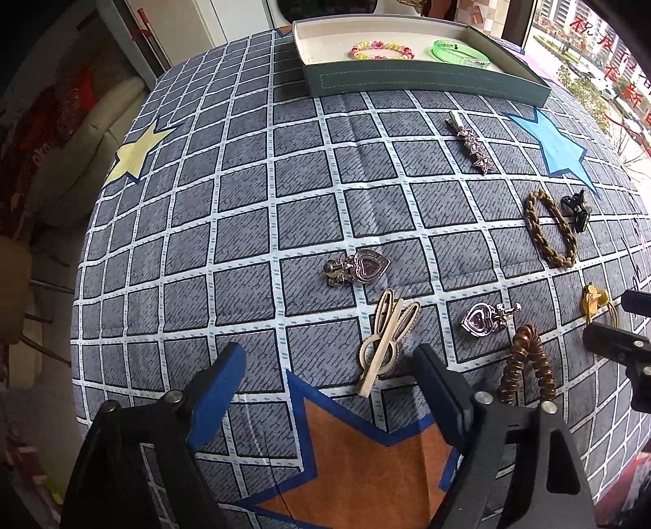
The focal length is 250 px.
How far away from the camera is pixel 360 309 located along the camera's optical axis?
127mm

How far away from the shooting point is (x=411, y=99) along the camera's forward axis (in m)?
0.174

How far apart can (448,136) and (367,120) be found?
65mm

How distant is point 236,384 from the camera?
9.8 centimetres

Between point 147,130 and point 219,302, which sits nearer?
point 219,302

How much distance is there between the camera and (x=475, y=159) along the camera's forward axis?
149 mm

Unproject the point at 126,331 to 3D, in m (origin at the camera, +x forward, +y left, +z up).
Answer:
(0.140, 0.151, -0.040)

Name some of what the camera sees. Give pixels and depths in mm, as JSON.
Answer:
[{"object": "orange star", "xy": [358, 460], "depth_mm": 105}, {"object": "beige hair clip", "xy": [386, 338], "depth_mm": 120}]

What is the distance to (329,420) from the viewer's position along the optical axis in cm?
11.4

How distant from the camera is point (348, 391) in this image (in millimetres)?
117

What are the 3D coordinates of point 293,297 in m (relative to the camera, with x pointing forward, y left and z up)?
(0.134, 0.018, -0.010)

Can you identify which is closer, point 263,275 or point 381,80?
point 263,275

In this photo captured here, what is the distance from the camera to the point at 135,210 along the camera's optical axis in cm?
17.3

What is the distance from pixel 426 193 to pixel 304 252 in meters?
0.085

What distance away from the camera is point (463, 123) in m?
0.162

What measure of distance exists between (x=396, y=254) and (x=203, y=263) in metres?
0.118

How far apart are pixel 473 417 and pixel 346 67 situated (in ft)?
0.794

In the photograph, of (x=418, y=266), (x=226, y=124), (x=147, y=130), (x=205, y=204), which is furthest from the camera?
(x=147, y=130)
